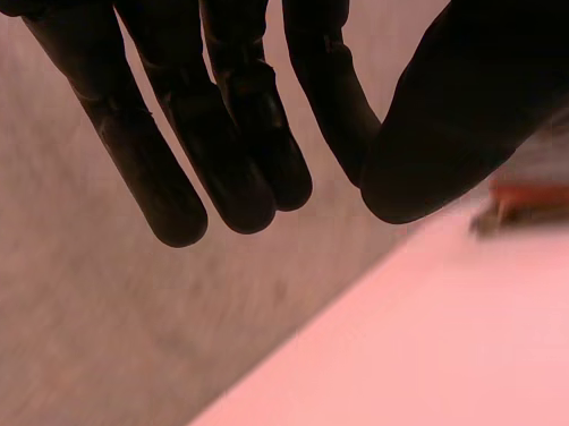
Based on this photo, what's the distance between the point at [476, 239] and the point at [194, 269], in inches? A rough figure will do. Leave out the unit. 17
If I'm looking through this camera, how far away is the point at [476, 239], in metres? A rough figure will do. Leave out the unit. 0.67
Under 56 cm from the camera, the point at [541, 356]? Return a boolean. true
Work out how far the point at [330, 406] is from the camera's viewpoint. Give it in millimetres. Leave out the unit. 442
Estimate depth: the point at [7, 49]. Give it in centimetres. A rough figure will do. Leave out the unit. 57
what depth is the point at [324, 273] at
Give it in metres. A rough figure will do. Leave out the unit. 0.76
